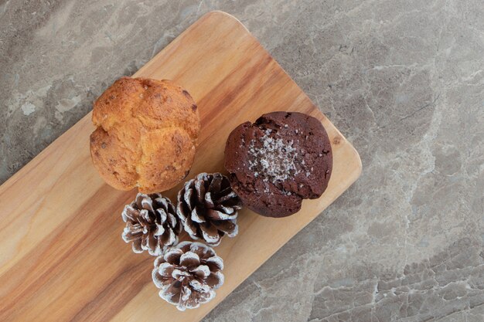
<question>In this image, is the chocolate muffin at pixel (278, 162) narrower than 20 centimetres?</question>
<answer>yes</answer>
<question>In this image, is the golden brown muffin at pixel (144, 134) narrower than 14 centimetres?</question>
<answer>yes</answer>
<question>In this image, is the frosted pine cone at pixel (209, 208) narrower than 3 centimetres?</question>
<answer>no</answer>
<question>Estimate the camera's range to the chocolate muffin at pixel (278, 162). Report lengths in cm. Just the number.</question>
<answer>43.1</answer>
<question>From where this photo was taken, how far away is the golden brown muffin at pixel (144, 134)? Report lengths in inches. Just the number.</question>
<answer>16.5</answer>
